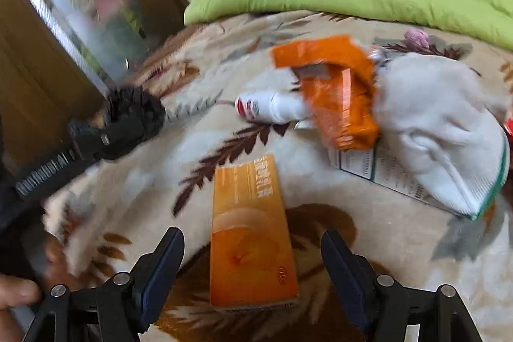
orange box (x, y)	(251, 234)
